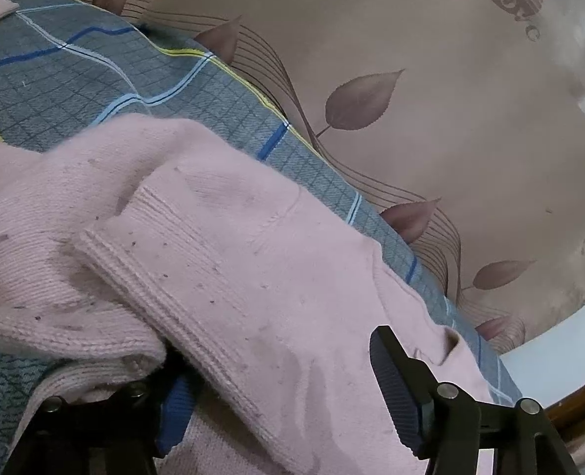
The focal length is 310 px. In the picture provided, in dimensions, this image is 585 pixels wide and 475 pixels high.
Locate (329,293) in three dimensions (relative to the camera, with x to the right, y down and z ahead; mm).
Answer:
(24, 36, 192)

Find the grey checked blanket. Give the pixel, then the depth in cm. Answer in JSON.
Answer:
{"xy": [57, 78], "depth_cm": 13.5}

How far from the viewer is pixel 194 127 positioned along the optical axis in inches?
5.88

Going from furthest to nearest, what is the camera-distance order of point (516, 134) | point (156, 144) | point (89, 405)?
point (516, 134)
point (156, 144)
point (89, 405)

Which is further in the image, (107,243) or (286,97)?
(286,97)

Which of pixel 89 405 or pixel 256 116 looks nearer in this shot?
pixel 89 405

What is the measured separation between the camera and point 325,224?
0.779 ft

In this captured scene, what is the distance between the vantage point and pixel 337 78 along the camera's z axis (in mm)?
269

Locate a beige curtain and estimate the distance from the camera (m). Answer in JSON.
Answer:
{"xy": [437, 63], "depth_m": 0.235}

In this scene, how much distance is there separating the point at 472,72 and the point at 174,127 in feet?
0.905

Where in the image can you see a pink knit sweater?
(240, 251)

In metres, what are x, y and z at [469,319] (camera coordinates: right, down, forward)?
(0.281, 0.127, 0.409)

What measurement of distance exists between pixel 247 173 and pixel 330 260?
8.4 cm

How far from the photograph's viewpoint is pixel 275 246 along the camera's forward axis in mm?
179

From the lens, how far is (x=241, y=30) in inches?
9.76

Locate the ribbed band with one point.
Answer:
(151, 280)

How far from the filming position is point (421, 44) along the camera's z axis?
22.8cm

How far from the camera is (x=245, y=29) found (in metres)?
0.247

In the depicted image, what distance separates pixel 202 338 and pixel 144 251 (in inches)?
1.19

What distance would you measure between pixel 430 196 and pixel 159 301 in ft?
1.032

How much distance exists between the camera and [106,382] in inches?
3.01
